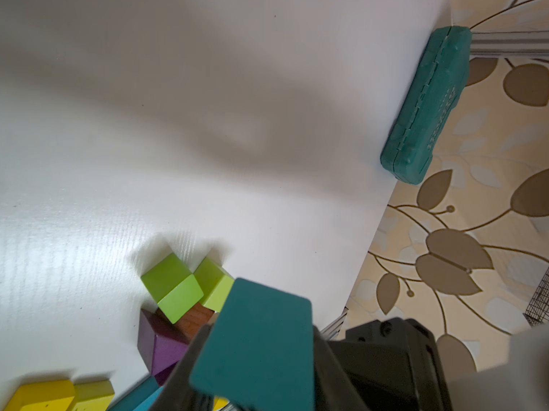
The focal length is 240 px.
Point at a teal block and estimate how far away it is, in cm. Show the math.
Position in the image: (232, 364)
Edge pixels: (212, 330), (313, 367)
Size in pixels = sqrt((313 - 212)^2 + (367 - 330)^2) = 108 px
Actual size: about 3.1 cm
Depth = focal length * actual size / size in pixels = 240 * 3.1 / 108 = 6.9 cm
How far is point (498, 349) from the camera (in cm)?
54.2
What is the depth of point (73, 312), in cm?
15.7
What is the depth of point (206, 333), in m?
0.086
